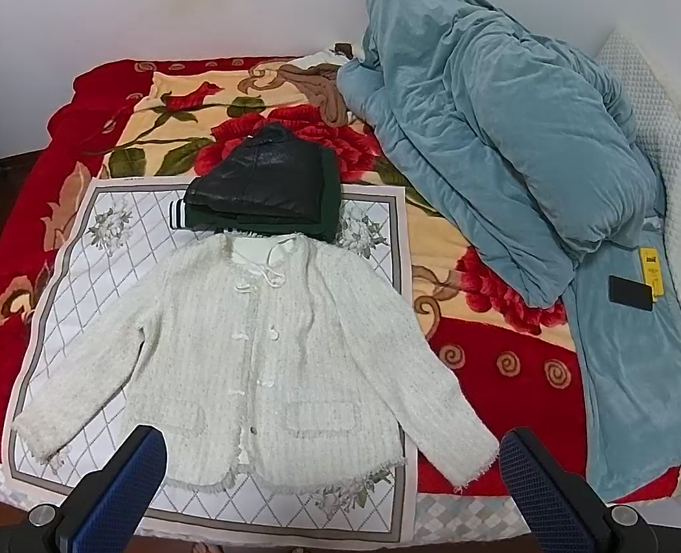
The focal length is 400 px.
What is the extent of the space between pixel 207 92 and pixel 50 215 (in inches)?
24.77

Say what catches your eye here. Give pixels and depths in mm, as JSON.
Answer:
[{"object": "black phone", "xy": [629, 293], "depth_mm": 827}]

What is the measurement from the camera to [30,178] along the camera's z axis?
3.004ft

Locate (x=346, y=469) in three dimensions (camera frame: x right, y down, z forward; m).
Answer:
(0.013, 0.334, 0.633)

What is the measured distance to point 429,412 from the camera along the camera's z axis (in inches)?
27.64

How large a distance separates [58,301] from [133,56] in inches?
40.89

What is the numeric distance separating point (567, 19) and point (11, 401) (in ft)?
6.402

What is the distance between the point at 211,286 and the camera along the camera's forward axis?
800 millimetres

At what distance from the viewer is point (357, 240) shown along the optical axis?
2.971 ft

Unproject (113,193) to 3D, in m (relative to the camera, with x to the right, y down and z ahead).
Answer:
(-0.600, -0.233, 0.922)

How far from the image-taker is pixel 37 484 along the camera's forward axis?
537 millimetres

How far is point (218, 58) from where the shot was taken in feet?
4.204

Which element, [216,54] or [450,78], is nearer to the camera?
[450,78]

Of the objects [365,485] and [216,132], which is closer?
[365,485]

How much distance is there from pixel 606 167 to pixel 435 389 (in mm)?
587

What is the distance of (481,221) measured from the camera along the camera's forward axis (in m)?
0.886

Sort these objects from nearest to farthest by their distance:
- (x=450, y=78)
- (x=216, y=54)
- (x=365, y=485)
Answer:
(x=365, y=485), (x=450, y=78), (x=216, y=54)

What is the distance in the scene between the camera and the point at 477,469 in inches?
25.66
